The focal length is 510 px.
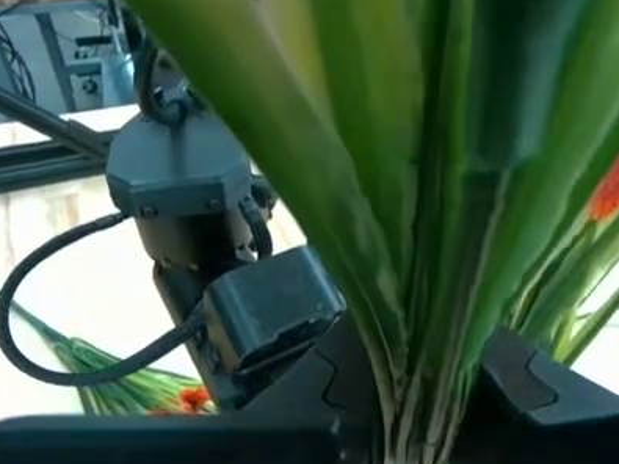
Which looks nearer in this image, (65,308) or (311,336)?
(311,336)

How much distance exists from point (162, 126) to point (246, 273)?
3.26 inches

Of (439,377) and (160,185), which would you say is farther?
(160,185)

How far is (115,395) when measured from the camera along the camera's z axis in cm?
36.6

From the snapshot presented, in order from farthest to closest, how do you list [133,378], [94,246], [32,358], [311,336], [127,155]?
[94,246] → [32,358] → [133,378] → [127,155] → [311,336]

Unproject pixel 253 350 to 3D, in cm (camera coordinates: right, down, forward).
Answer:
(-2.0, 4.3, 19.1)

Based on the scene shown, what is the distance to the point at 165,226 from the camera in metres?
0.235

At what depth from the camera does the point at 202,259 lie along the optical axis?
0.251 metres

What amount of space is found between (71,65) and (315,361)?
287.0 cm

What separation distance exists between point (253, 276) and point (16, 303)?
0.338 m

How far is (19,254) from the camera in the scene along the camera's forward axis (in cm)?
51.4

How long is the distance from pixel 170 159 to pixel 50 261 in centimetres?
33.5

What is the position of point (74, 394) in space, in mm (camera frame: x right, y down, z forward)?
(-165, 115, 385)

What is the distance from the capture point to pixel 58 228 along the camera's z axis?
543mm

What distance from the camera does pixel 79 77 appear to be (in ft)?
8.641

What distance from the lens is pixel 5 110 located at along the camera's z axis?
55.3 cm

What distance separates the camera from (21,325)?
0.441 metres

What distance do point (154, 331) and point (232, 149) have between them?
0.816 feet

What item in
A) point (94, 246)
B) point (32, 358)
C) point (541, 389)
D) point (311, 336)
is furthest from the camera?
point (94, 246)

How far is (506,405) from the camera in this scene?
2.34 inches

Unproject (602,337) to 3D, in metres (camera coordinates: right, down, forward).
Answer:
(0.239, 0.087, 0.394)
